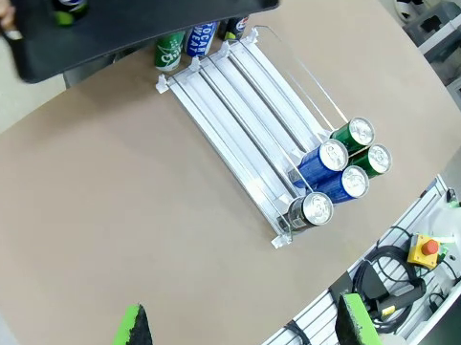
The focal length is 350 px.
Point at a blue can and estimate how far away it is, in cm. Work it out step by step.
Location: (345, 186)
Edge pixels: (337, 176), (349, 199)
Size in pixels = √((349 − 337)² + (199 − 176)²) = 26 px
Actual size ≈ 4.1 cm
Depth = focal length × actual size ÷ size in pixels = 350 × 4.1 ÷ 26 = 55.2 cm
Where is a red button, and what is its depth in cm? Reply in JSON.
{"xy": [430, 247], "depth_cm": 75.7}
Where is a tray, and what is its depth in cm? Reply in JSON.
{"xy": [133, 11], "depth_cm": 49.1}
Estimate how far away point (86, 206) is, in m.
0.571
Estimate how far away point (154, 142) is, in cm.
60.8
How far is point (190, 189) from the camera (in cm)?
61.0
